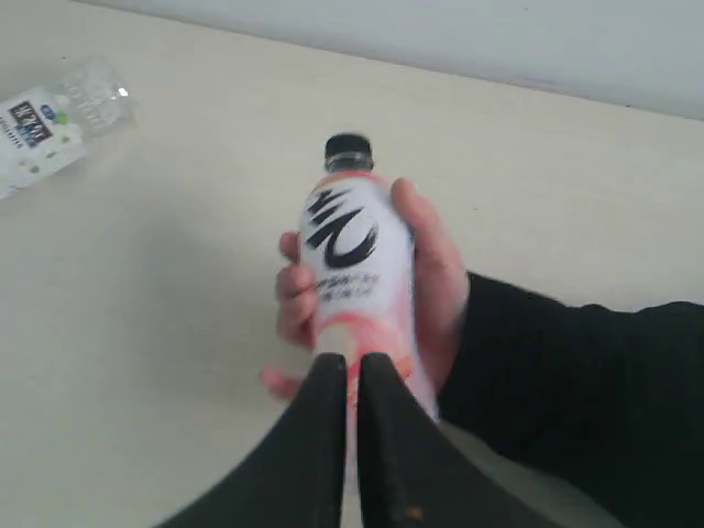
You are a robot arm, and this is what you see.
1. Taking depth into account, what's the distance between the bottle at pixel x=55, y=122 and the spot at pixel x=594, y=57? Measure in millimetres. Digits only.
468
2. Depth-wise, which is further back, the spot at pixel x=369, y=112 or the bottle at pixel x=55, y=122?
spot at pixel x=369, y=112
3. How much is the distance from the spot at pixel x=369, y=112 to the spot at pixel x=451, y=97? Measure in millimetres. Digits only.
85
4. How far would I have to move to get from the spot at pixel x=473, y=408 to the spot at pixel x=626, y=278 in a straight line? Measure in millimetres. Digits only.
256
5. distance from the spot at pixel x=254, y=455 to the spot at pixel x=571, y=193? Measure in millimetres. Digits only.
483
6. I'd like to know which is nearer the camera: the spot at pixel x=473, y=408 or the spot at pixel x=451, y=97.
spot at pixel x=473, y=408
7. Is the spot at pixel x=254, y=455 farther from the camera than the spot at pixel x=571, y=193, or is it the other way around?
spot at pixel x=571, y=193
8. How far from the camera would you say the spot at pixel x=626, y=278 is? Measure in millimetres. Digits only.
475
